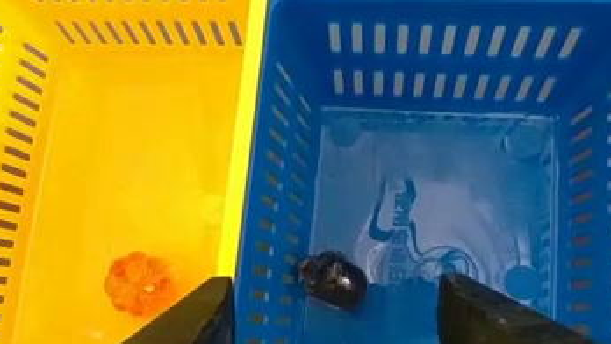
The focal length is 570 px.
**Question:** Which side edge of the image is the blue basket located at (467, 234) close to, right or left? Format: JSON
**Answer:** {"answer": "right"}

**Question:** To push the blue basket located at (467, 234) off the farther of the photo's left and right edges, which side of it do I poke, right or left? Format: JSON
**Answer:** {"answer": "right"}

